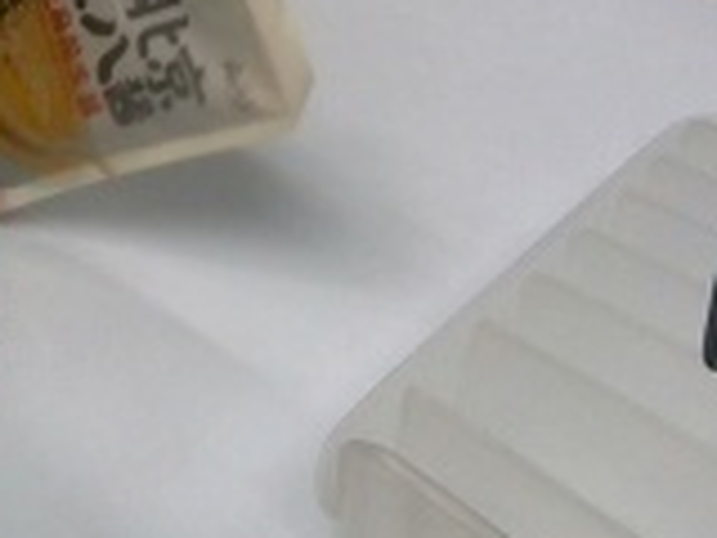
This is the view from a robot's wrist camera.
Estimate depth: the spot at pixel (136, 490). Roughly is fine.
The depth is 28 cm.

Tell me: the spot at pixel (522, 347) or the spot at pixel (674, 132), which is nearer the camera?
The spot at pixel (522, 347) is the nearer one.

Straight-line distance, the spot at pixel (634, 253) to the spot at pixel (674, 132)? Roughly is fine.
6 cm or so.

In the actual world, the spot at pixel (253, 481) is how far from the spot at pixel (522, 347)? Roughly is fine.
Roughly 9 cm.

Estimate how far from the lens the spot at pixel (652, 365) is. Roughly is fine.
The camera is 26 cm from the spot at pixel (652, 365).

How far into the scene is the spot at pixel (634, 253), counting from the camera? Roughly is fine.
I'd estimate 29 cm.

For this image, determine the depth of the spot at pixel (522, 401). Roughly is fine.
Estimated at 25 cm.

Is the spot at pixel (253, 481) at less than 50 cm from the camera? (yes/no)
yes

